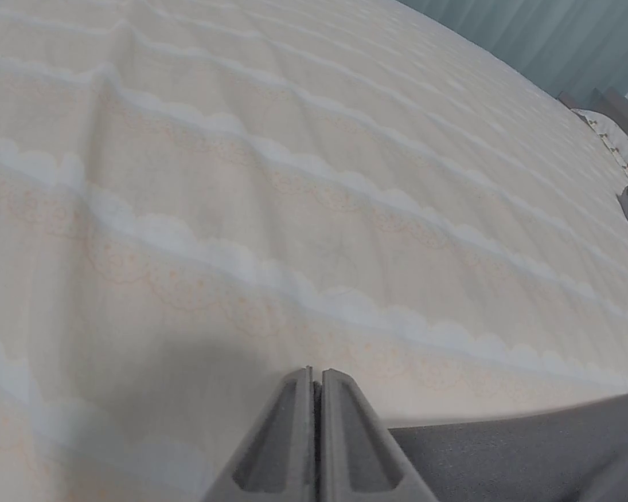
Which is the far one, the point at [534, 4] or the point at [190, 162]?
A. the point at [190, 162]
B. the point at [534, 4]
B.
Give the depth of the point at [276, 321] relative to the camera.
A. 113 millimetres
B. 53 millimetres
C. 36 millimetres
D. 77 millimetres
A.
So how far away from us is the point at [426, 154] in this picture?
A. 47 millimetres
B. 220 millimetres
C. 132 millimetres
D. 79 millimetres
B.
